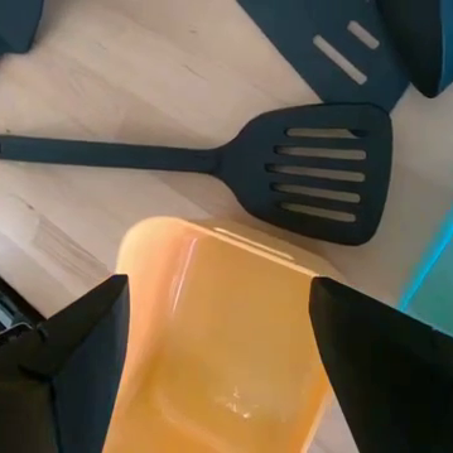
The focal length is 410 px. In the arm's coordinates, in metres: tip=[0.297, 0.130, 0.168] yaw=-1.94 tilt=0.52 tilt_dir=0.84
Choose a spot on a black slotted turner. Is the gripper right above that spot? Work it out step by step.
Black slotted turner: at (201, 157)
Going straight down, the gripper lands at: (328, 215)
Offset right in the image ≈ -0.092 m
Offset up in the image ≈ 0.032 m
Image right, in the arm's axes = (cos(yaw), sin(yaw)) = (cos(-1.94), sin(-1.94)) = (-0.361, -0.933)
Image up, in the arm's axes = (-sin(yaw), cos(yaw)) = (0.933, -0.361)
Move = offset right × image right + offset up × image up = -0.092 × (-0.361, -0.933) + 0.032 × (0.933, -0.361) = (0.063, 0.074) m
Goal = tip + move = (0.297, 0.130) + (0.063, 0.074) = (0.360, 0.204) m
Length of the move = √(0.063² + 0.074²) = 0.097 m
Lined up (within 0.02 m)? 0.097 ≥ 0.02, so no
